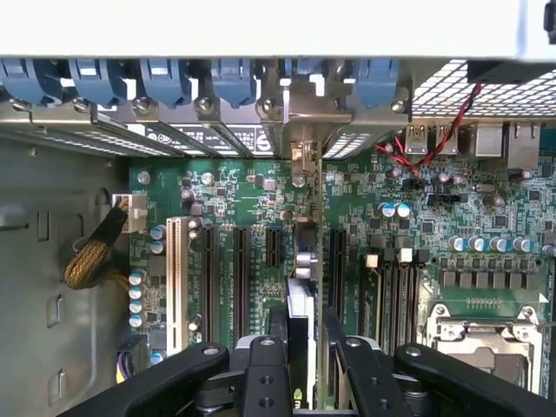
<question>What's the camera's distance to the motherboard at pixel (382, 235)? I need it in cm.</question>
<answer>It's roughly 21.4 centimetres from the lens.</answer>
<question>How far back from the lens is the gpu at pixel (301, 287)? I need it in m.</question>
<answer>Close to 0.168 metres.</answer>
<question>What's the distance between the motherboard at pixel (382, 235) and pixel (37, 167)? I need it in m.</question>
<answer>Somewhere around 0.187 metres.</answer>
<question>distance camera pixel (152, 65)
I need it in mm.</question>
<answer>93 millimetres, roughly.</answer>
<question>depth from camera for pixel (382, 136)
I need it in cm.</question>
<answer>13.2 centimetres from the camera.</answer>
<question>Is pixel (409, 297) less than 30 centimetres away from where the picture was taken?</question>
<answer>Yes</answer>
